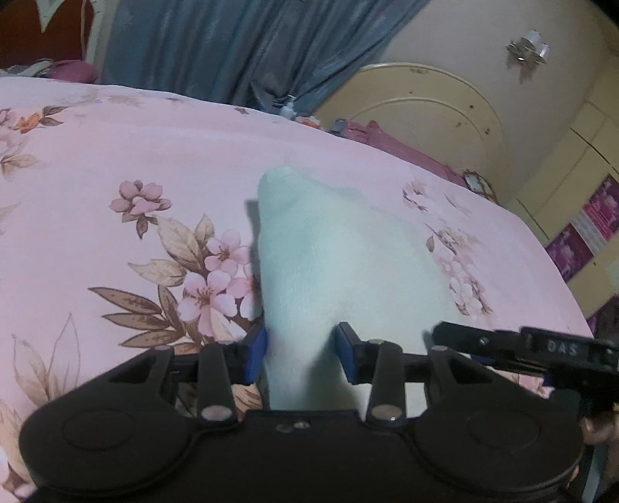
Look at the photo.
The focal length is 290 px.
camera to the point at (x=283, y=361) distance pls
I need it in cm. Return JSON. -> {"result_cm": 14.7}
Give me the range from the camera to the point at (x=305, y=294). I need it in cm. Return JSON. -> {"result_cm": 16.6}
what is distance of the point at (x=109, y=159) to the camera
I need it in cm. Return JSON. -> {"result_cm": 21.9}
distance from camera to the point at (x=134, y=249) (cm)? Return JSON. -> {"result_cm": 18.0}
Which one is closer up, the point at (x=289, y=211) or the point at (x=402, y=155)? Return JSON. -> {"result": "point at (x=289, y=211)"}
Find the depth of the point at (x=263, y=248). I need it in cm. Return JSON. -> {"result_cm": 19.2}
